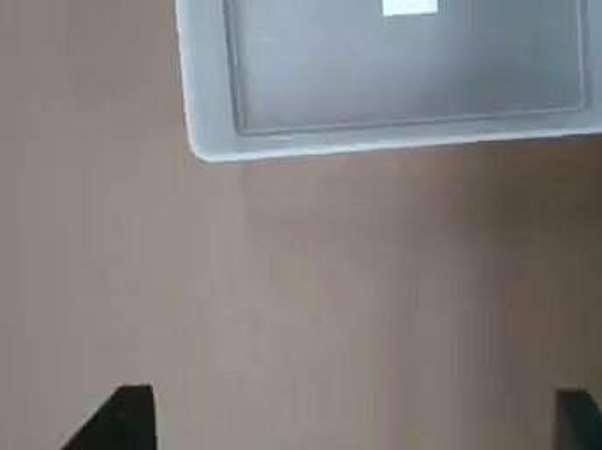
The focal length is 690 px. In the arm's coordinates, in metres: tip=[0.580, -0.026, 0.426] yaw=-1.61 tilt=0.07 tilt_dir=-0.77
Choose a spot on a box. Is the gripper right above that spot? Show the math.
Box: at (403, 137)
Spot straight below the gripper: (372, 198)
Error right in the picture ≈ 0.024 m
Error up in the picture ≈ 0.054 m
Picture right, in the arm's axes = (cos(yaw), sin(yaw)) = (cos(-1.61), sin(-1.61)) = (-0.039, -0.999)
Picture up, in the arm's axes = (-sin(yaw), cos(yaw)) = (0.999, -0.039)
Move = error right × picture right + error up × picture up = 0.024 × (-0.039, -0.999) + 0.054 × (0.999, -0.039) = (0.053, -0.026) m
Goal = tip + move = (0.580, -0.026) + (0.053, -0.026) = (0.633, -0.052) m
Length of the move = √(0.053² + (-0.026)²) = 0.059 m
Lined up (within 0.02 m)? 0.059 ≥ 0.02, so no
